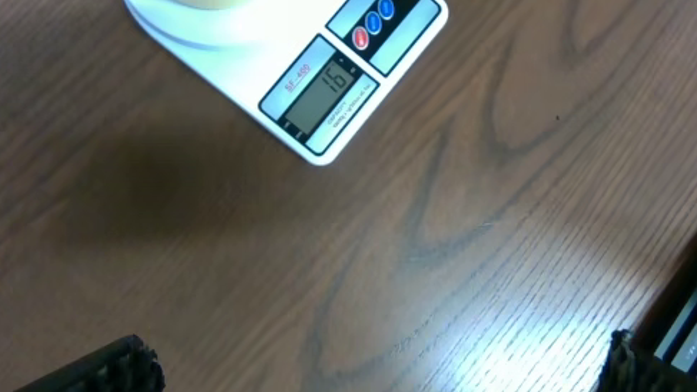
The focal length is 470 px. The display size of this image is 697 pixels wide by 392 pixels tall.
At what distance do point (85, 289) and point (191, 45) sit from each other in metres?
0.183

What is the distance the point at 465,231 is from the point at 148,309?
8.99 inches

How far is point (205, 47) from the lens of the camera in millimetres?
319

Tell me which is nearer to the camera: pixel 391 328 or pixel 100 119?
pixel 391 328

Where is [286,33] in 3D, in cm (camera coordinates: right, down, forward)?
(-4.2, -11.2, 32.6)

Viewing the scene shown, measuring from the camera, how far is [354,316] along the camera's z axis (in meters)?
0.324

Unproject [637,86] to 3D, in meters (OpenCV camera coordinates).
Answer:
(0.221, -0.084, 0.339)

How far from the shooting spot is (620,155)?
333 millimetres

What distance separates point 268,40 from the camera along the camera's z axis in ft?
1.062

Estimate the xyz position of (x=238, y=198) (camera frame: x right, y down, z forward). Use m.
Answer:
(-0.077, 0.002, 0.336)

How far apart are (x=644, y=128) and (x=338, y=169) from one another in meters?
0.233

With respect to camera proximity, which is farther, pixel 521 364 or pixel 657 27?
pixel 657 27

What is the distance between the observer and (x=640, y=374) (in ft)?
0.255

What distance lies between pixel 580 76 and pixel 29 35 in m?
0.408

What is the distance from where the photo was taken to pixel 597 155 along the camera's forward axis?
13.13 inches

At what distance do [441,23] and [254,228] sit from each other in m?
0.199

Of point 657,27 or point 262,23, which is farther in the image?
point 657,27

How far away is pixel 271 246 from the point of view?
33.1 centimetres

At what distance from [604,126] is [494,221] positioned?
4.41 inches

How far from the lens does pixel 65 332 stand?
12.90 inches

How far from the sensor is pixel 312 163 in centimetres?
33.8
